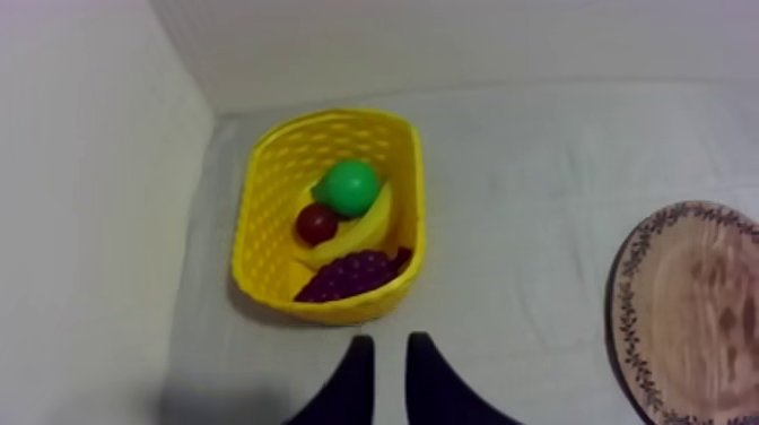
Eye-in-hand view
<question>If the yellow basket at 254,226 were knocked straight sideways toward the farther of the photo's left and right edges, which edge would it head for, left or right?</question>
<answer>Right.</answer>
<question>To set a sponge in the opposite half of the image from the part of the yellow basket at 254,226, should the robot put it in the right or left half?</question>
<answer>Right.</answer>
